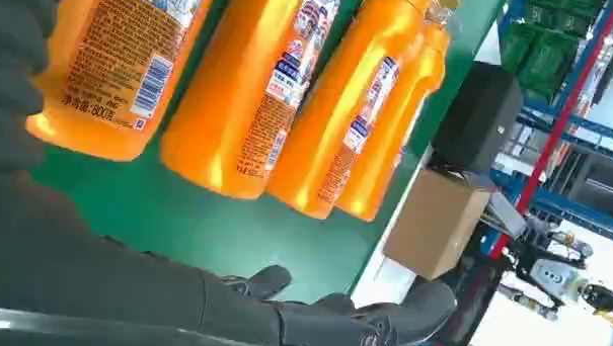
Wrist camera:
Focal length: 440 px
How much is the distance from the surface at <100, 221> to the surface at <308, 73> in centimetres? Number only.

19.4

Locate any bottles and estimate the distance from the camera (centimetres).

<261, 65>, 31.7 centimeters

